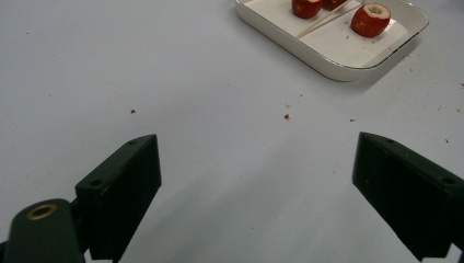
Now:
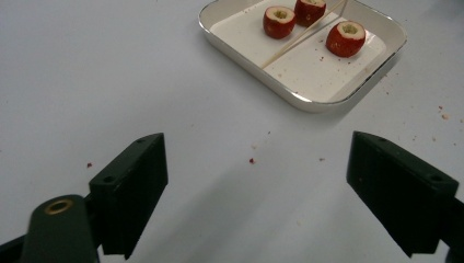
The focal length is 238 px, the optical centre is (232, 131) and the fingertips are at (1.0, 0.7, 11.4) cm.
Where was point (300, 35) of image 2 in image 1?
[326, 16]
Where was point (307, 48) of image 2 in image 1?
[333, 28]
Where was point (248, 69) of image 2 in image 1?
[280, 40]
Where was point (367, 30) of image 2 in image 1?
[391, 12]
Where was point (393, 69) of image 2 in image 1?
[415, 51]
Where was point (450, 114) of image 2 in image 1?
out of view
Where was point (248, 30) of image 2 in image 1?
[277, 10]
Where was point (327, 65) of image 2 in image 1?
[353, 43]
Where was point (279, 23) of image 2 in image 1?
[308, 2]
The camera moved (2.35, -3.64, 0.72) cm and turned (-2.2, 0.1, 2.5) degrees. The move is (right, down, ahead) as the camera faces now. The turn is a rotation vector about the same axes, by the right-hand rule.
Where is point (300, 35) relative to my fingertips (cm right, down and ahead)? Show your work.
Match in image 1: (326, 16)
Lens distortion: small
Corrected for the turn = (326, 16) rotated by (2.2, -0.1, -2.5) degrees = (322, 0)
Parallax in y = 0 − 35 = -35 px
Pixels from centre = 0 − 131 = -131 px
Depth = (focal length × move down − pixels from centre × move ahead) ÷ parallax = (238 × (-3.64) − (-131) × 0.72) ÷ (-35) = (-866.32 − (-94.32)) ÷ (-35) = -772 ÷ (-35) = 22.1 cm
Right of the camera = (x − centre x) × depth ÷ focal length = (300 − 232) × 22.1 ÷ 238 = 6.3 cm
Down from the camera = (y − centre y) × depth ÷ focal length = (35 − 131) × 22.1 ÷ 238 = -8.9 cm
Offset = (right, down, depth) − fingertips = (6.3, -8.9, 22.1) − (1.0, 0.7, 11.4) = (5.3, -9.6, 10.7) cm
Would closing now pinch that exact spot? no
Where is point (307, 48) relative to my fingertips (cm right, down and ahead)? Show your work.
Match in image 1: (333, 28)
Lens distortion: small
Corrected for the turn = (333, 28) rotated by (2.2, -0.1, -2.5) degrees = (329, 13)
Parallax in y = 13 − 48 = -35 px
Pixels from centre = 13 − 131 = -118 px
Depth = (focal length × move down − pixels from centre × move ahead) ÷ parallax = (238 × (-3.64) − (-118) × 0.72) ÷ (-35) = (-866.32 − (-84.96)) ÷ (-35) = -781.36 ÷ (-35) = 22.3 cm
Right of the camera = (x − centre x) × depth ÷ focal length = (307 − 232) × 22.3 ÷ 238 = 7.0 cm
Down from the camera = (y − centre y) × depth ÷ focal length = (48 − 131) × 22.3 ÷ 238 = -7.8 cm
Offset = (right, down, depth) − fingertips = (7.0, -7.8, 22.3) − (1.0, 0.7, 11.4) = (6.0, -8.5, 10.9) cm
Would closing now pinch that exact spot? no
